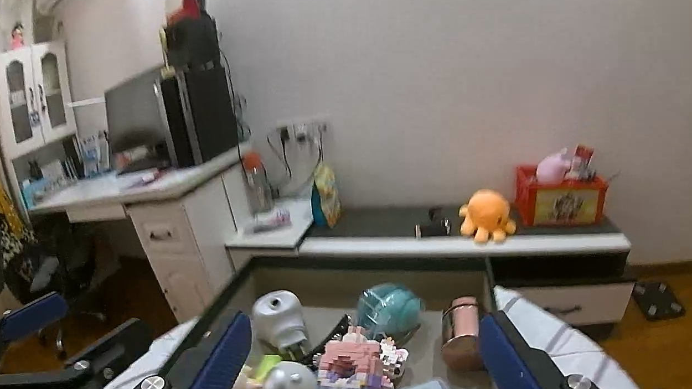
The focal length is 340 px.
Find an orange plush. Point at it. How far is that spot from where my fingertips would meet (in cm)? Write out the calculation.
Where the fingertips would meet: pixel (365, 319), depth ≈ 12.9 cm
Orange plush: pixel (485, 214), depth ≈ 107.1 cm
Ahead = object depth − fingertip depth = 107.1 − 12.9 = 94.2 cm
Right of the fingertips ≈ 40.0 cm
Down from the fingertips ≈ -7.2 cm
Distance = √(ahead² + right² + down²) = √(94.2² + 40.0² + (-7.2)²) = 102.6 cm
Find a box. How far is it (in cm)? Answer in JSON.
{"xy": [568, 202], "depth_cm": 106.2}
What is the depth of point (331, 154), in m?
1.396
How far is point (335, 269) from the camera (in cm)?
39.1
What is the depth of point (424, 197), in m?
1.396
